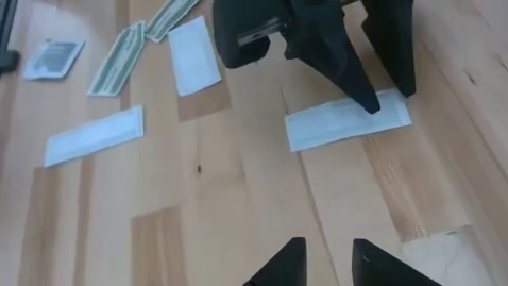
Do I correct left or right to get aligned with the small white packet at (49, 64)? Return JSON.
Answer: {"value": "left"}
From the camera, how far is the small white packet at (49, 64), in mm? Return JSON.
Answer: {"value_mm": 343}
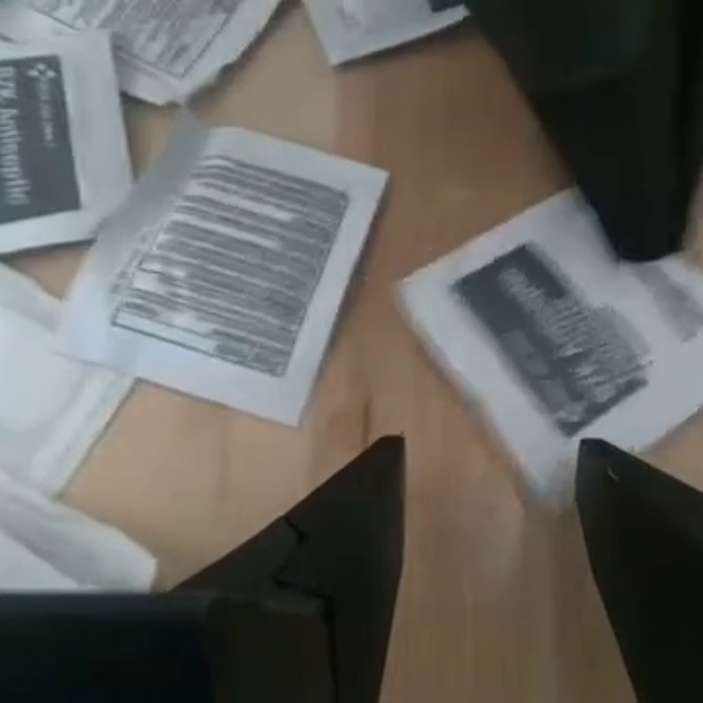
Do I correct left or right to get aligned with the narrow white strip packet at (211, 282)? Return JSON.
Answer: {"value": "left"}
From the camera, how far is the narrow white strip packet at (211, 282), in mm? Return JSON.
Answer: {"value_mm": 121}
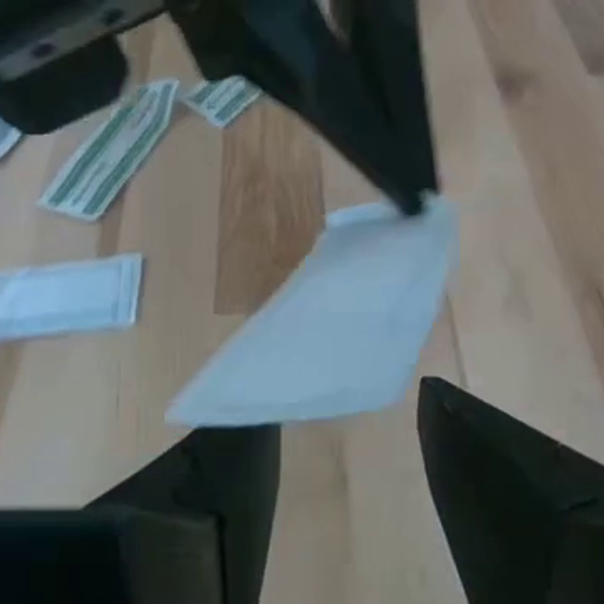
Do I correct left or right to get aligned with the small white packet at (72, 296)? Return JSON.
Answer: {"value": "left"}
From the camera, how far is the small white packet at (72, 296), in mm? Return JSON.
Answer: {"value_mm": 223}
